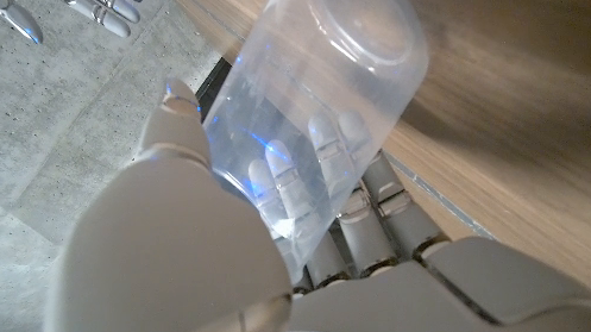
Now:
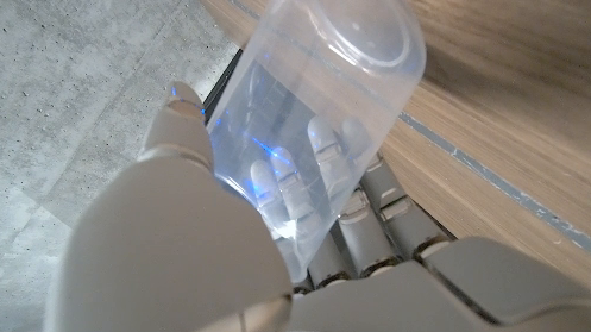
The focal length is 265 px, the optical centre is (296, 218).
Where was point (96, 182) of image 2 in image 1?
[70, 188]
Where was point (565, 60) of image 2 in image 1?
[491, 114]
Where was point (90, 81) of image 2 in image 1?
[65, 85]
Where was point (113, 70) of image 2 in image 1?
[89, 75]
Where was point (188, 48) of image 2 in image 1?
[169, 54]
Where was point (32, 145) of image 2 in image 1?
[0, 150]
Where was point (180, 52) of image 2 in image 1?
[160, 59]
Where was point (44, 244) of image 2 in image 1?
[12, 252]
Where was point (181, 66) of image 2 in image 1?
[161, 72]
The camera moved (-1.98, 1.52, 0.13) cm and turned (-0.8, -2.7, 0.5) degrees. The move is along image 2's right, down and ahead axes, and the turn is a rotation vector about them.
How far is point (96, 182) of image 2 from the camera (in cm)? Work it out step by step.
In image 1: (70, 188)
Lens distortion: small
Corrected for the turn = (70, 188) rotated by (0.8, 2.7, -0.5) degrees = (90, 187)
Shift in x = 90 - 96 = -6 px, too small to triangulate
Depth: about 88.8 cm
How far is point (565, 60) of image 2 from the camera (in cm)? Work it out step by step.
In image 1: (491, 114)
Lens distortion: small, but non-square pixels can throw off triangulation
Depth: about 10.3 cm
